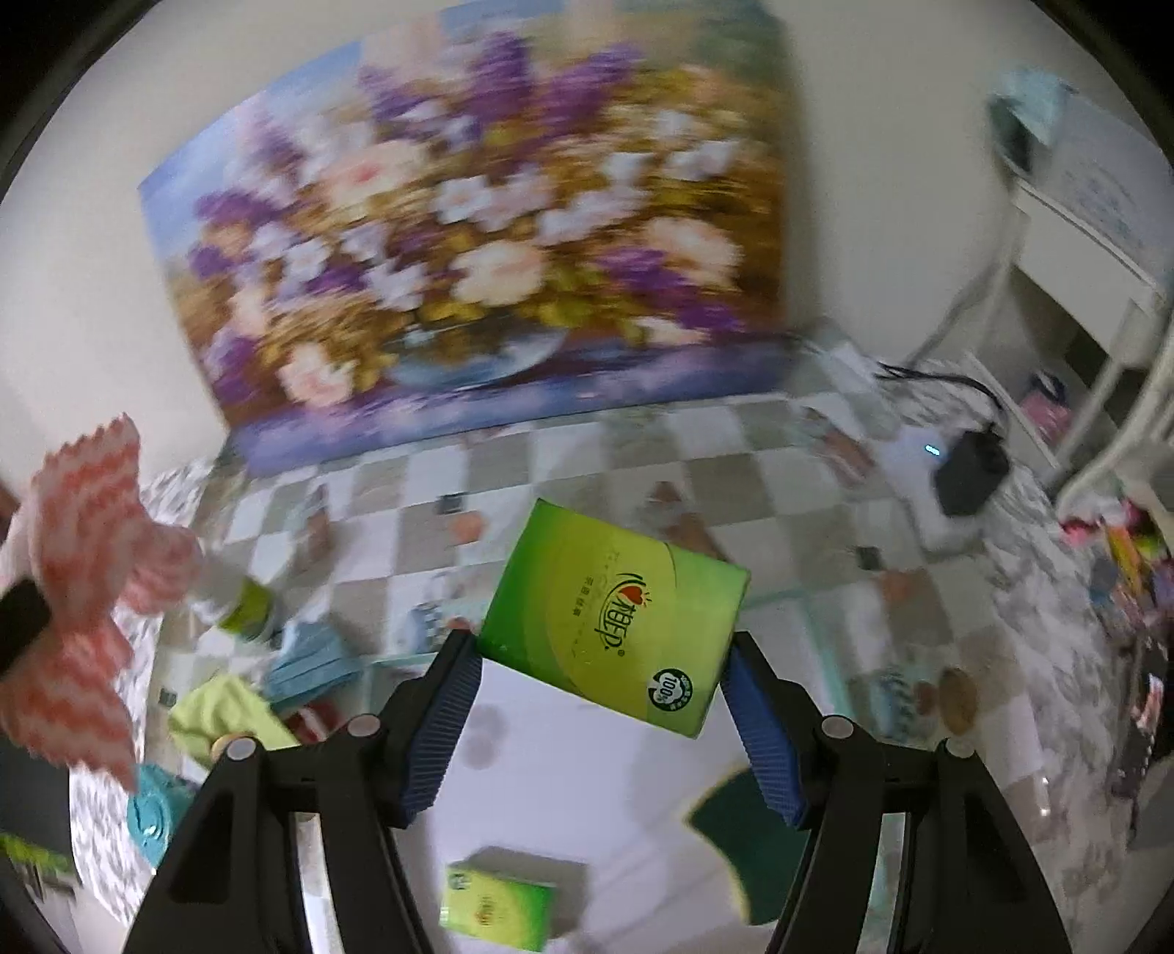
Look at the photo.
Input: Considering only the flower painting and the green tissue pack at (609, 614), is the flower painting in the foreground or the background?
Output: the background
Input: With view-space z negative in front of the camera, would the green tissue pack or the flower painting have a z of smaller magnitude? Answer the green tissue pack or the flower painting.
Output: the green tissue pack
